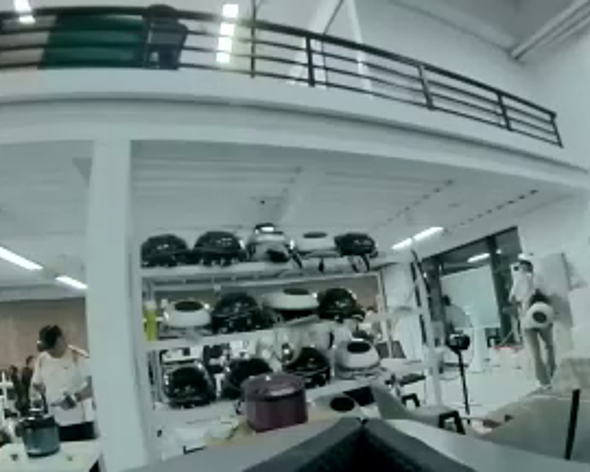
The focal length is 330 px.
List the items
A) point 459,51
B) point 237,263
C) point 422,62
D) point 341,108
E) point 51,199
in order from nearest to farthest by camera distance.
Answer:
point 237,263 < point 341,108 < point 51,199 < point 422,62 < point 459,51

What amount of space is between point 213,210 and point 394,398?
3042 millimetres

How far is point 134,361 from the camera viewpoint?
1668mm

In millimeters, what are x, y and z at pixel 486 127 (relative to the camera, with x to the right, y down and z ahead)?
(1856, -1114, 2864)

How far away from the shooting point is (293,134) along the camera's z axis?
230.1 cm

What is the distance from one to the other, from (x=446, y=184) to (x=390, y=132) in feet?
5.846

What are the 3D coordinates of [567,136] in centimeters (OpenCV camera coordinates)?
(397.8, -158.1, 383.4)

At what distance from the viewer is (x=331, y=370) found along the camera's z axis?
87.34 inches

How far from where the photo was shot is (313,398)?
6.468 feet

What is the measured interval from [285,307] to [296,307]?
0.069m

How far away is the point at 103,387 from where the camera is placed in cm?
157.1

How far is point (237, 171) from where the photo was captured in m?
3.149

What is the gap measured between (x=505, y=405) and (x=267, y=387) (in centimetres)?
333.8

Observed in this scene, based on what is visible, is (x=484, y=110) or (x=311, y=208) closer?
(x=484, y=110)

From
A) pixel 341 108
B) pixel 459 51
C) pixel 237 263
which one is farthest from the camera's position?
pixel 459 51

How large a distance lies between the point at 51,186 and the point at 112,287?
1.465 meters

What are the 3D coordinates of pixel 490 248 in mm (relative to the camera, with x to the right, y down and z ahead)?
(3657, 197, 5520)

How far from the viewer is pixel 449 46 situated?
12.487ft

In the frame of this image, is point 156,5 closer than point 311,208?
Yes

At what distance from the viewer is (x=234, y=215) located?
416.7cm

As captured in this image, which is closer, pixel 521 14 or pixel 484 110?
pixel 484 110

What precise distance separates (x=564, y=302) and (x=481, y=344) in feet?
6.565

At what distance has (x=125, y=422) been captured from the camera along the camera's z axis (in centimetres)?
155.0
